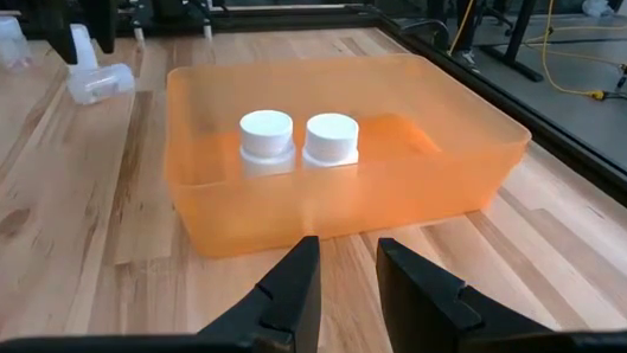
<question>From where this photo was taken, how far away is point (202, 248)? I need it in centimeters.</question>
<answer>24.8 centimeters</answer>
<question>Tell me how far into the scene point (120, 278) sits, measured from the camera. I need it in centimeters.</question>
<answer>24.0 centimeters</answer>
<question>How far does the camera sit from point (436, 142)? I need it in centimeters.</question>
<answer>37.5 centimeters</answer>
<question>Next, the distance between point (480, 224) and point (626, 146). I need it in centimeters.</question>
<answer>237.2 centimeters</answer>
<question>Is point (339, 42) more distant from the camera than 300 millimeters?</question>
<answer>yep</answer>
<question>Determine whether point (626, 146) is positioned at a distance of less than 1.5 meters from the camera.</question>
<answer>nope</answer>
